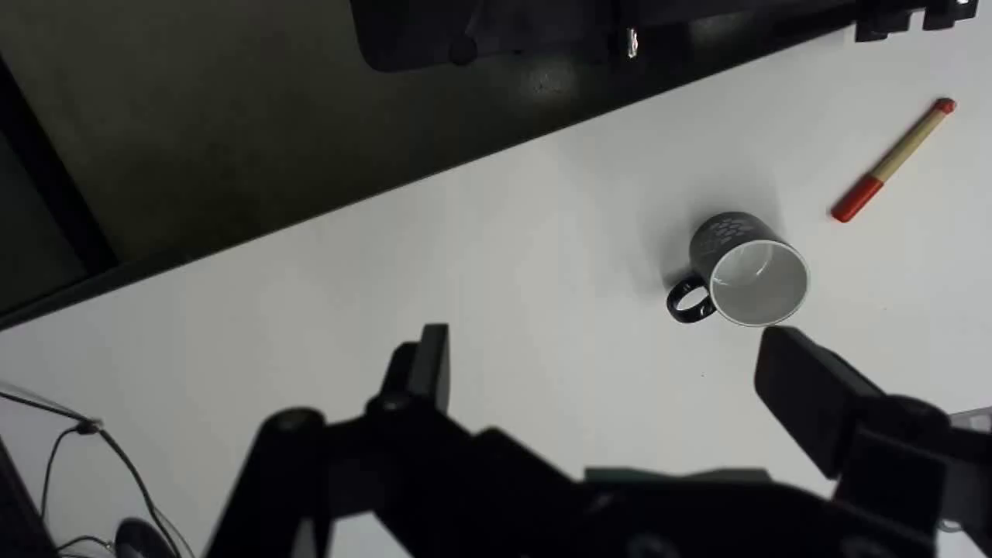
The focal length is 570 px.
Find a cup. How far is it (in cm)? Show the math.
Position in the image: (749, 268)
Edges: (736, 322), (742, 212)
Size in the image = sqrt((742 - 736)^2 + (322 - 212)^2) = 110 px
Physical size ≈ 10.9 cm
Distance = focal length * physical size / size in the image = 570 * 10.9 / 110 = 56.5 cm
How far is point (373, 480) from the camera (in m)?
0.112
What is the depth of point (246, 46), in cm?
142.5
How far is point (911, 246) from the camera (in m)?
0.564
